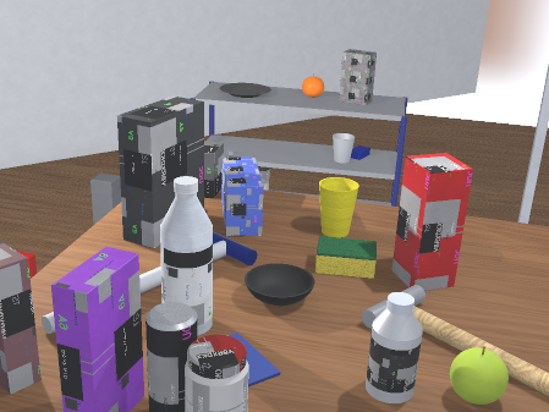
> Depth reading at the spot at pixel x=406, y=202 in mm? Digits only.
1060
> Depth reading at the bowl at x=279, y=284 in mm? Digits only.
1060
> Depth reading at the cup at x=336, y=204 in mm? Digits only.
1198
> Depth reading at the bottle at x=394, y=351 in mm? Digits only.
794
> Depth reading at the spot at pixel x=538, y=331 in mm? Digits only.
976
